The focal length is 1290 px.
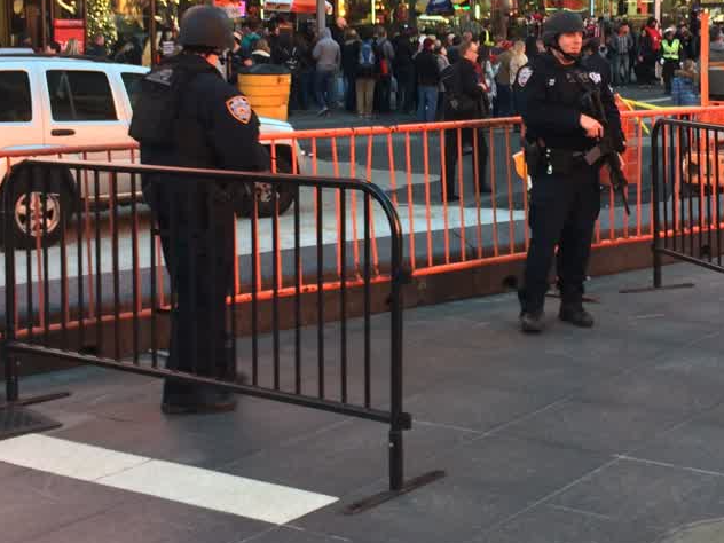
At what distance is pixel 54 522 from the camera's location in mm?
5077

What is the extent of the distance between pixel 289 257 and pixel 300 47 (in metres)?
22.6

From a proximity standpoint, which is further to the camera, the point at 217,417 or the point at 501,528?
the point at 217,417

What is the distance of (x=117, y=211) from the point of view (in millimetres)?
6737

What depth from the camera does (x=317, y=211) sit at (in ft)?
18.8

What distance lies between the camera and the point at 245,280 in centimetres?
774

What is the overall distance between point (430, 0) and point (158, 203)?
147ft

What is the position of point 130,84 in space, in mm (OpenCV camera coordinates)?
(-2357, -1922, 13381)

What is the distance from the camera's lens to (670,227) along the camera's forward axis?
9.19 m

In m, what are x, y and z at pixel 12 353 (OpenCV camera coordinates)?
(-1.72, 0.39, 6.68)

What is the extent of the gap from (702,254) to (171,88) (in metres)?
4.32

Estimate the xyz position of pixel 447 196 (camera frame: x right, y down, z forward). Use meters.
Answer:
(0.60, -0.53, 9.06)

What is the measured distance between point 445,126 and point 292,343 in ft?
6.20

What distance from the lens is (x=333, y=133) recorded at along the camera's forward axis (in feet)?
27.6

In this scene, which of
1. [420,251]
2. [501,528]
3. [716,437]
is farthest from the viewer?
[420,251]

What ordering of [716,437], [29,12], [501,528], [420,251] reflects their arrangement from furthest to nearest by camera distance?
[29,12] → [420,251] → [716,437] → [501,528]

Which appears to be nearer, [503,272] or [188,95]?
[188,95]

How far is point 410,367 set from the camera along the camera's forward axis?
7114mm

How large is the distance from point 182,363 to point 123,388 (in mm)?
786

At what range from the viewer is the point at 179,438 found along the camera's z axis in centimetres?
605

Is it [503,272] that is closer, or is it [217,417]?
[217,417]

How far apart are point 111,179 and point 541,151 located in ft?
8.68

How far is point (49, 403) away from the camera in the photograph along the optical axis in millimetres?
6694
